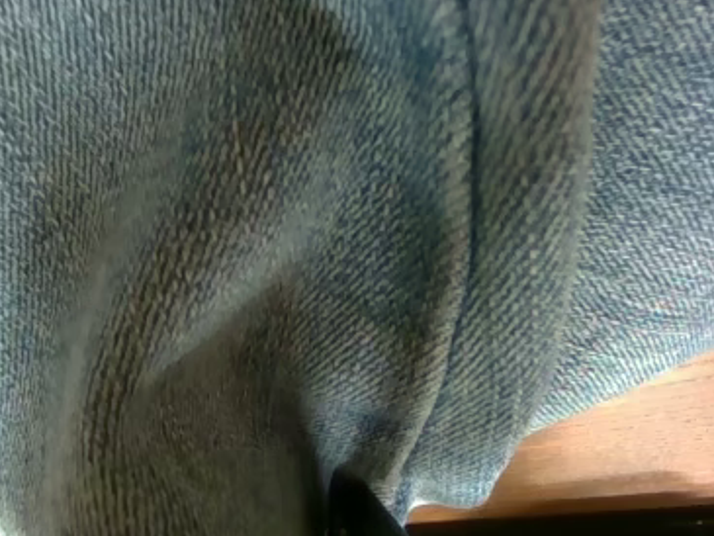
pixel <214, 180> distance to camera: 7.8 centimetres.
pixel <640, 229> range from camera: 10.0 centimetres.
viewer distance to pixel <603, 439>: 22.9 centimetres.
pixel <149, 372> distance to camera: 7.5 centimetres.
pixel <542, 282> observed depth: 9.1 centimetres.
